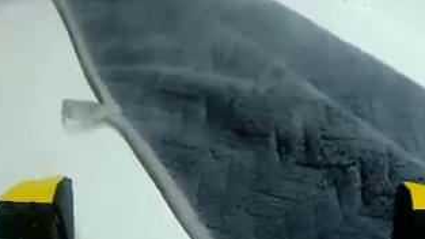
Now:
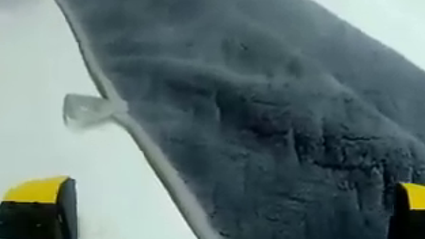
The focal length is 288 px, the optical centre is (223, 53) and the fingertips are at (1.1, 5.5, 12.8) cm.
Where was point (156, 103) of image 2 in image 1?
[148, 107]
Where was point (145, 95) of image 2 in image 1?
[137, 100]
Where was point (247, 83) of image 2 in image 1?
[235, 89]
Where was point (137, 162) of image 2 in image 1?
[130, 161]
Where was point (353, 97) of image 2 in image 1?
[330, 102]
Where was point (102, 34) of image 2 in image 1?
[99, 42]
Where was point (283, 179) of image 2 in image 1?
[264, 177]
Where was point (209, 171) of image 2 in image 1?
[195, 168]
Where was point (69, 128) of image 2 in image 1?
[66, 130]
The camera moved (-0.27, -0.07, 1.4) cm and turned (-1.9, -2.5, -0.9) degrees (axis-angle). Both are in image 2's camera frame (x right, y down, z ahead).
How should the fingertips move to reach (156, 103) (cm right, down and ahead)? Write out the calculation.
In image 1: (148, 107)
Lens distortion: small
Corrected for the turn = (148, 107) rotated by (1.9, 2.5, 0.9) degrees = (161, 96)
Disparity in y = 96 - 103 = -7 px, too small to triangulate
Depth: about 17.6 cm
Right of the camera: about -4.2 cm
Down from the camera: about 3.2 cm
Offset = (right, down, depth) - fingertips = (-4.2, 3.2, 17.6) - (1.1, 5.5, 12.8) = (-5.3, -2.3, 4.8) cm
Between the fingers? no
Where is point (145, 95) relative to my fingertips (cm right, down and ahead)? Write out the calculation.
In image 1: (137, 100)
Lens distortion: small
Corrected for the turn = (137, 100) rotated by (1.9, 2.5, 0.9) degrees = (150, 89)
Disparity in y = 89 - 95 = -6 px, too small to triangulate
Depth: about 18.1 cm
Right of the camera: about -5.1 cm
Down from the camera: about 2.7 cm
Offset = (right, down, depth) - fingertips = (-5.1, 2.7, 18.1) - (1.1, 5.5, 12.8) = (-6.2, -2.8, 5.3) cm
Between the fingers? no
